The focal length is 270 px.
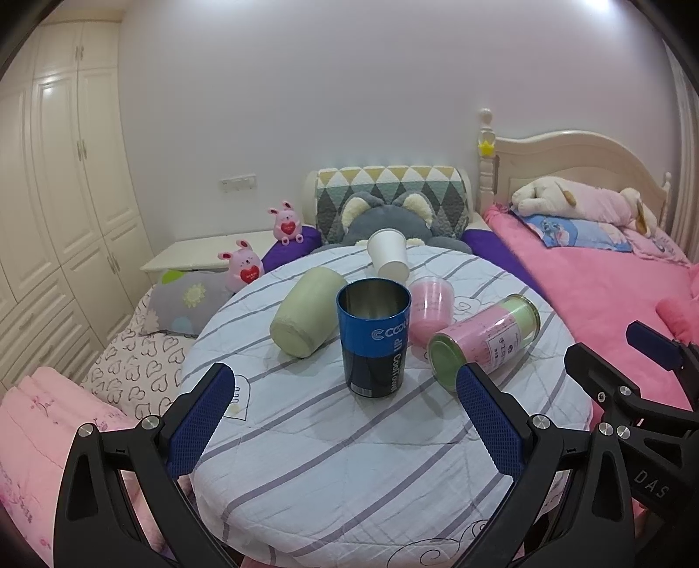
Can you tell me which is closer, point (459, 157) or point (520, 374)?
point (520, 374)

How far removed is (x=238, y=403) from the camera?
10.14 inches

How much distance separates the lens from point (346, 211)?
103.3 cm

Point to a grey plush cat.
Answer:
[385,219]

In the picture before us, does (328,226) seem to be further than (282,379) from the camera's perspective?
Yes

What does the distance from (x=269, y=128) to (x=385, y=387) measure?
51.25 inches

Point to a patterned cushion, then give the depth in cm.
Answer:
(391, 186), 105.5 cm

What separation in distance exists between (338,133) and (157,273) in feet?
4.053

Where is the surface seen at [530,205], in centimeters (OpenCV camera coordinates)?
(78.9, -34.6, 89.8)

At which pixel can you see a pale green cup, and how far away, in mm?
(304, 317), 296 mm

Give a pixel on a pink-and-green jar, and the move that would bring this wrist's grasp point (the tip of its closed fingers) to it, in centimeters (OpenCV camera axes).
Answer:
[483, 339], offset (13.3, 1.4, 9.7)

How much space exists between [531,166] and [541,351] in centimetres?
117.6

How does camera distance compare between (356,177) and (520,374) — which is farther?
(356,177)

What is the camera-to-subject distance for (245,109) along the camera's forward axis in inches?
42.03

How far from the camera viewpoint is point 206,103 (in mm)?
1054

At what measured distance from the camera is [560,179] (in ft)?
2.869

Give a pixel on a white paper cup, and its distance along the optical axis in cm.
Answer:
(388, 257), 41.1 cm

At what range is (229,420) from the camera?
0.239 meters

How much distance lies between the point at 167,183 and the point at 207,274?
815mm

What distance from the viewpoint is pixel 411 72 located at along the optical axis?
87.6 centimetres

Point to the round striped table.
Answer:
(332, 463)

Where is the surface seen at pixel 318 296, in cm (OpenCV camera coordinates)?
(-2.9, 1.0, 31.8)

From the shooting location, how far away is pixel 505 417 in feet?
0.221
